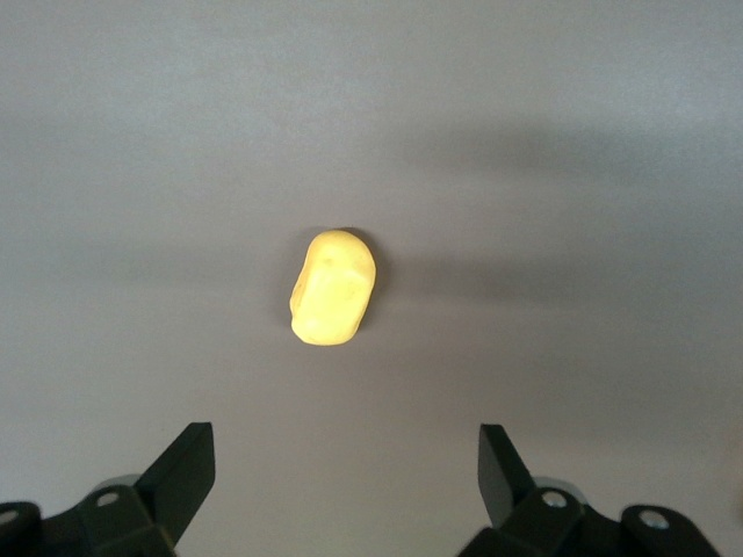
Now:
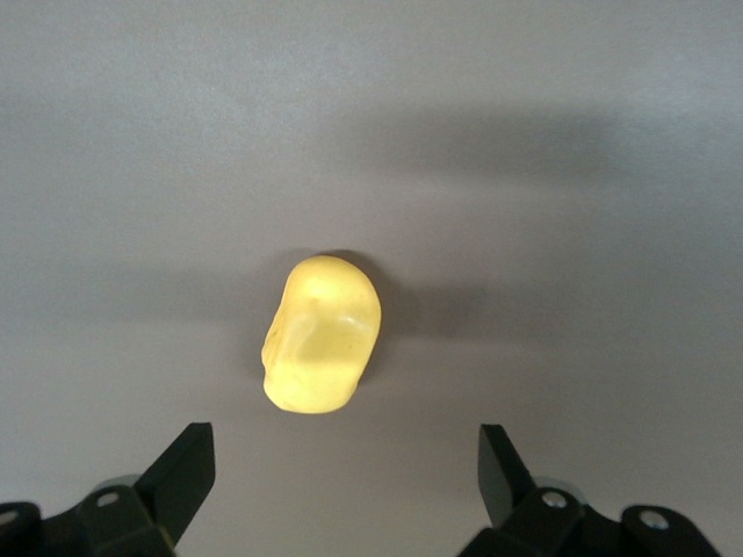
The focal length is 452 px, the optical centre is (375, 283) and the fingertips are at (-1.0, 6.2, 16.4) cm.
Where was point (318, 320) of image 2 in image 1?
[331, 274]
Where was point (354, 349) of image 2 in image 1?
[356, 294]
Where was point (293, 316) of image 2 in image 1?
[313, 272]
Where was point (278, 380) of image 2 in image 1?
[302, 319]
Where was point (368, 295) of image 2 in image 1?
[366, 256]
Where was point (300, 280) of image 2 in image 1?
[318, 246]
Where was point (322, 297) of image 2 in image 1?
[334, 258]
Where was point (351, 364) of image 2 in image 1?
[355, 306]
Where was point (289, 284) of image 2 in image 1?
[311, 249]
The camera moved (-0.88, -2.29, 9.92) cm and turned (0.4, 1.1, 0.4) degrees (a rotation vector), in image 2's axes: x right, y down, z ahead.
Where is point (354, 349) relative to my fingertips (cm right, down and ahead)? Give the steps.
In image 1: (356, 294)
Lens distortion: small
With the camera's turn undone = (356, 294) rotated by (-0.4, -1.1, -0.4) degrees = (347, 297)
Disparity in y = 297 - 349 = -52 px
Pixels from centre = 297 - 283 = 14 px
Depth = (focal length × move down - pixels from centre × move ahead) / disparity = (452 × (-2.29) - 14 × 9.92) / (-52) = (-1035.08 - 138.88) / (-52) = -1173.96 / (-52) = 22.6 cm
Right of the camera = (x - centre x) × depth / focal length = (354 - 375) × 22.6 / 452 = -1.1 cm
Down from the camera = (y - centre y) × depth / focal length = (349 - 283) × 22.6 / 452 = 3.3 cm
Offset = (right, down, depth) - fingertips = (-1.1, 3.3, 22.6) - (-1.0, 6.2, 16.4) = (-0.1, -2.9, 6.2) cm
If I closed now, would that point be between the fingertips? no
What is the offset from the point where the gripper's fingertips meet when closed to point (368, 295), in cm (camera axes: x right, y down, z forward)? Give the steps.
In image 1: (366, 256)
Lens distortion: small
With the camera's turn undone = (366, 256) rotated by (-0.4, -1.1, -0.4) degrees = (357, 259)
Disparity in y = 259 - 295 = -36 px
Pixels from centre = 259 - 283 = -24 px
Depth = (focal length × move down - pixels from centre × move ahead) / disparity = (452 × (-2.29) - (-24) × 9.92) / (-36) = (-1035.08 - (-238.08)) / (-36) = -797 / (-36) = 22.1 cm
Right of the camera = (x - centre x) × depth / focal length = (368 - 375) × 22.1 / 452 = -0.3 cm
Down from the camera = (y - centre y) × depth / focal length = (295 - 283) × 22.1 / 452 = 0.6 cm
Offset = (right, down, depth) - fingertips = (-0.3, 0.6, 22.1) - (-1.0, 6.2, 16.4) = (0.7, -5.6, 5.7) cm
If I closed now, would that point be between the fingertips? no
